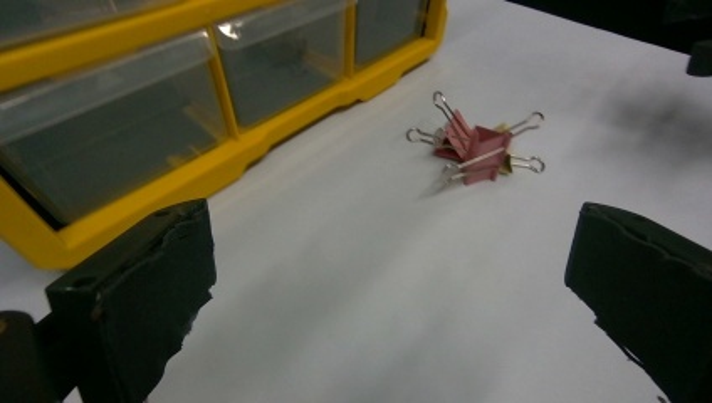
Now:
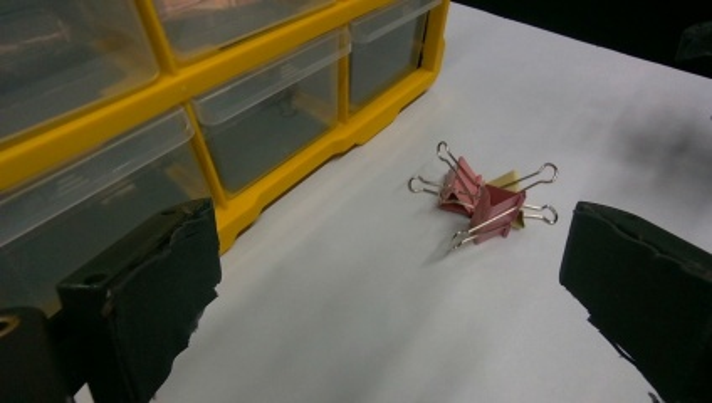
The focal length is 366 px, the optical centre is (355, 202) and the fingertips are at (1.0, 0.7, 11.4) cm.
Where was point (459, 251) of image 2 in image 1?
[450, 189]
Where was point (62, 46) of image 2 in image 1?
out of view
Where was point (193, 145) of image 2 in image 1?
[212, 69]
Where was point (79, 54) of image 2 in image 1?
out of view
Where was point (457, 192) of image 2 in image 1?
[450, 136]
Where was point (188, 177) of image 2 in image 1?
[205, 114]
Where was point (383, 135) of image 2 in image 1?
[386, 95]
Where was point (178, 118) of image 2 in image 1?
[200, 40]
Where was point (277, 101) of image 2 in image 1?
[289, 61]
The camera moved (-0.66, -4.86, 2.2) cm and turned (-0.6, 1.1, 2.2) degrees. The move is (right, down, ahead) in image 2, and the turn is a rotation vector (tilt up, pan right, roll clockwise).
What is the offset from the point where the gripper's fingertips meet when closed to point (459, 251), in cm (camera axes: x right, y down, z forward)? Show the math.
Same point in image 1: (450, 189)
Lens distortion: small
Corrected for the turn = (450, 189) rotated by (0.6, -1.1, -2.2) degrees = (442, 182)
Disparity in y = 182 − 251 = -69 px
Pixels from centre = 182 − 202 = -20 px
Depth = (focal length × move down − pixels from centre × move ahead) / disparity = (366 × (-4.86) − (-20) × 2.2) / (-69) = (-1778.76 − (-44)) / (-69) = -1734.76 / (-69) = 25.1 cm
Right of the camera = (x − centre x) × depth / focal length = (459 − 355) × 25.1 / 366 = 7.1 cm
Down from the camera = (y − centre y) × depth / focal length = (251 − 202) × 25.1 / 366 = 3.4 cm
Offset = (right, down, depth) − fingertips = (7.1, 3.4, 25.1) − (1.0, 0.7, 11.4) = (6.1, 2.7, 13.7) cm
Between the fingers? no
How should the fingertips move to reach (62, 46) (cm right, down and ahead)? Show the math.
Same point in image 1: out of view, so can't triangulate
Depth by eye ≈ 13.4 cm
Right of the camera = (x − centre x) × depth / focal length = (62 − 355) × 13.4 / 366 = -10.7 cm
Down from the camera = (y − centre y) × depth / focal length = (46 − 202) × 13.4 / 366 = -5.7 cm
Offset = (right, down, depth) − fingertips = (-10.7, -5.7, 13.4) − (1.0, 0.7, 11.4) = (-11.7, -6.4, 2.0) cm
Between the fingers? no
